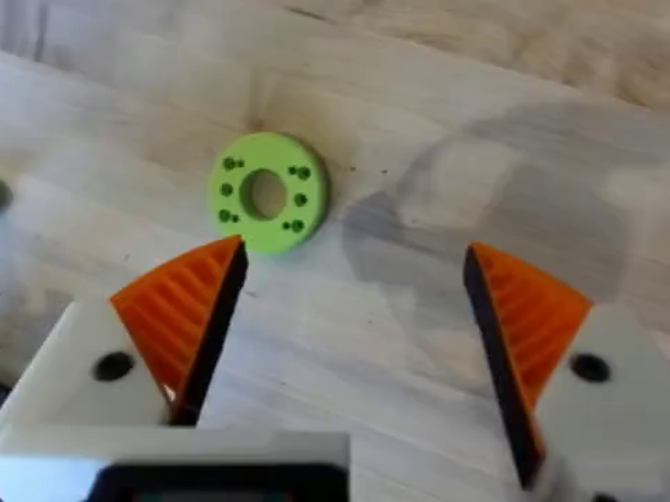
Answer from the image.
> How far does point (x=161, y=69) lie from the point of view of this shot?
39.3 cm
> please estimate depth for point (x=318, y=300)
39.7 cm
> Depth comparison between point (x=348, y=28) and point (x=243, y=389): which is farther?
Point (x=243, y=389)
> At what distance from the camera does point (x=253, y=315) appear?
41.2 cm
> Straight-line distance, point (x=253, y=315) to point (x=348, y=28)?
22.8 cm
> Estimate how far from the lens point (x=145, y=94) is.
39.9 cm
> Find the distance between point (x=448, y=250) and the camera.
36.7 cm
